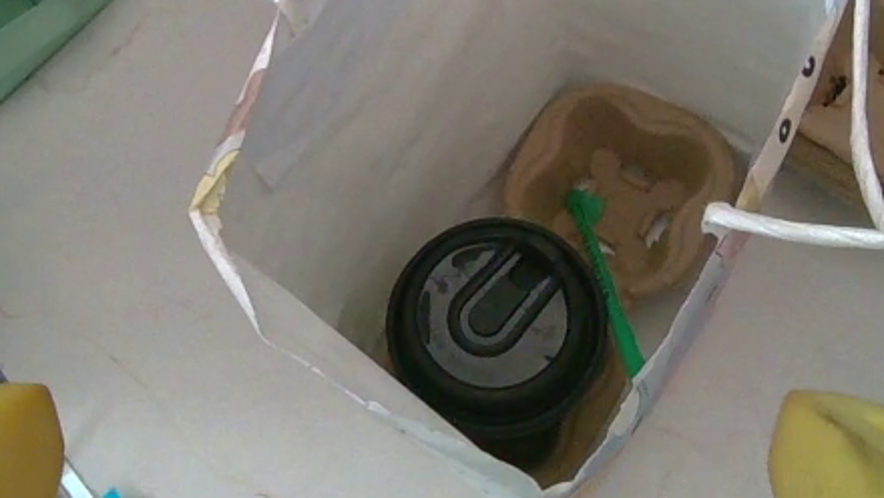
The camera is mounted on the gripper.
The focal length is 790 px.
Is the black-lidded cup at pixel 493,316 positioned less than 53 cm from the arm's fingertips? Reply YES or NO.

YES

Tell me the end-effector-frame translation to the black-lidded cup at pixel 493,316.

right 1.2 in, then down 5.0 in, then forward 7.0 in

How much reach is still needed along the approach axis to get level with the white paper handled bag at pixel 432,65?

~8.9 in

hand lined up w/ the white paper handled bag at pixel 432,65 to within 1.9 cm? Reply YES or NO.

NO

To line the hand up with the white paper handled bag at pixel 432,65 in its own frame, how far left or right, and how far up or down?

right 0.3 in, then down 1.6 in

